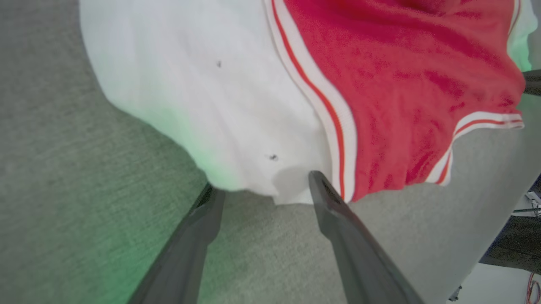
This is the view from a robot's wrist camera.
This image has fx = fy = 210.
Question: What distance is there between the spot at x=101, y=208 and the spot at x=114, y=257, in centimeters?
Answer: roughly 2.4 centimeters

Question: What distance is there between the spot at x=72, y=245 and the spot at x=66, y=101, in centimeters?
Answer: roughly 6.6 centimeters

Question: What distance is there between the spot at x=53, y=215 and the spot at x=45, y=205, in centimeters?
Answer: roughly 0.6 centimeters

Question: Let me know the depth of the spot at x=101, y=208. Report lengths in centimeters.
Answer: roughly 9.4 centimeters

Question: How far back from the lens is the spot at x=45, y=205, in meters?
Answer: roughly 0.088 meters

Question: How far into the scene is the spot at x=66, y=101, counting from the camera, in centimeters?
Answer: roughly 9.2 centimeters

